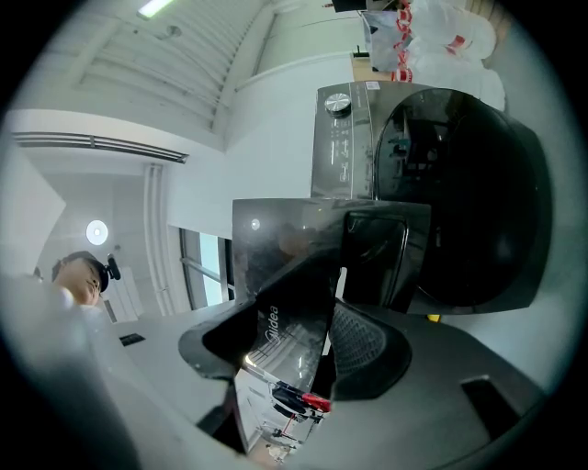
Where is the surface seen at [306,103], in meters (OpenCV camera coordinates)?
(0.136, -1.340, 1.131)

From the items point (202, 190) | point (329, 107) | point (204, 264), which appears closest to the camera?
point (329, 107)

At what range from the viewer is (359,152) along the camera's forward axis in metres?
0.244

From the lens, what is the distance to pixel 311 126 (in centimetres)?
114.4

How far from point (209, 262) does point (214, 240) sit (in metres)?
0.513

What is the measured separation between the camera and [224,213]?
5.614 feet

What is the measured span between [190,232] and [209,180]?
165.0 cm

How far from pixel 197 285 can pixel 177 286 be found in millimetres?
819

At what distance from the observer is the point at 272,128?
51.77 inches

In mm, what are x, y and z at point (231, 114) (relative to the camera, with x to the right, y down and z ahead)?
(-899, -1713, 1554)

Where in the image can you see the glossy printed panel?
(295, 321)

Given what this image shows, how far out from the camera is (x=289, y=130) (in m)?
1.239

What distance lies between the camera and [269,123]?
1.324 meters

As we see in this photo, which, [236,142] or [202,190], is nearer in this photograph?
[236,142]

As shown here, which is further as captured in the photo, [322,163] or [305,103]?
[305,103]

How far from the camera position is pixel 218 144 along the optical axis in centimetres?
152.2

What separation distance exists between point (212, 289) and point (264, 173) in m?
2.557

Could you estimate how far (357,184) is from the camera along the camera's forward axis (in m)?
0.253
